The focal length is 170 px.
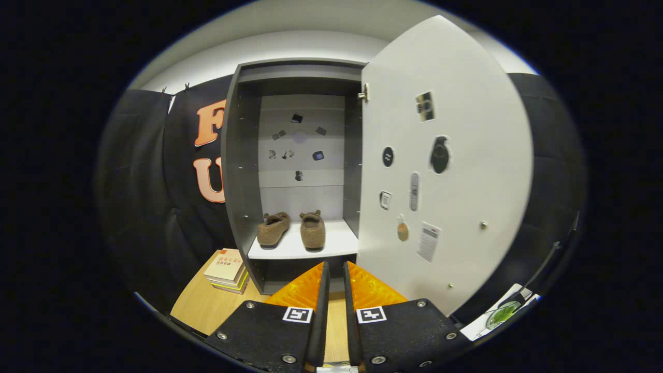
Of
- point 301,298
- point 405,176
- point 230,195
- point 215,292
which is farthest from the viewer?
point 215,292

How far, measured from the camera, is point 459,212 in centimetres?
14.6

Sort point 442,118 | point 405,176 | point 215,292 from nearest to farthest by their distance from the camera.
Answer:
point 442,118 → point 405,176 → point 215,292

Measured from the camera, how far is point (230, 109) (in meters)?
0.299

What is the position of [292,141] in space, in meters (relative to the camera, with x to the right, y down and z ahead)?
(-0.174, -0.235, 0.621)

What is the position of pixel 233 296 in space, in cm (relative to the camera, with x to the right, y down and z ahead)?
(-42.9, 48.9, 47.6)

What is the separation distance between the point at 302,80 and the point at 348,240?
0.560m

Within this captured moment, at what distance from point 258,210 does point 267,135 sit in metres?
0.335

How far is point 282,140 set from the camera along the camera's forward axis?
611 millimetres

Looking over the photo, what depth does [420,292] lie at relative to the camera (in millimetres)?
189

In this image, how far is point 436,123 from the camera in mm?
164

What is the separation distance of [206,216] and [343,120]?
2.909ft

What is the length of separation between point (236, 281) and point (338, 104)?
0.920 meters

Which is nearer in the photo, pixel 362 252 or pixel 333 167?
pixel 362 252

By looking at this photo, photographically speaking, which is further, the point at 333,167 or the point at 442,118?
the point at 333,167

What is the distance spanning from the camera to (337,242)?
1.611 feet

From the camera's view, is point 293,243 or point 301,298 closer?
point 301,298

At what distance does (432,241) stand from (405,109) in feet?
0.734

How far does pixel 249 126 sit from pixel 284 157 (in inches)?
8.02

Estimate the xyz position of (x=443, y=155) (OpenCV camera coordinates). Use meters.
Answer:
(0.124, -0.051, 0.165)

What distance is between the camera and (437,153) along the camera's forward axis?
6.85 inches

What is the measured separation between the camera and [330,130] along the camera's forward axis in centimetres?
64.1

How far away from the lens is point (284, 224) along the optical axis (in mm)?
525
